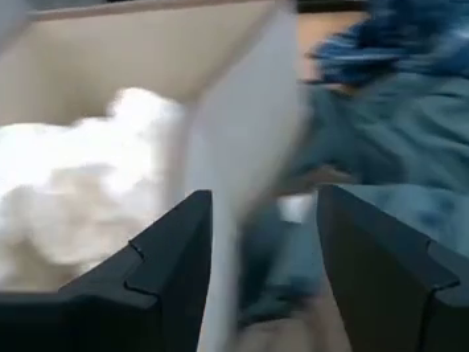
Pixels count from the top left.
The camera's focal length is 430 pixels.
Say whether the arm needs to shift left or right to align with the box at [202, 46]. left
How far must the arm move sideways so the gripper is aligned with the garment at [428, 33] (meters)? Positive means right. 0.195
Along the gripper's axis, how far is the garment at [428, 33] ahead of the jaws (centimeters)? 35.8
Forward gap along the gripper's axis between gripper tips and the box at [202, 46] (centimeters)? 29.4
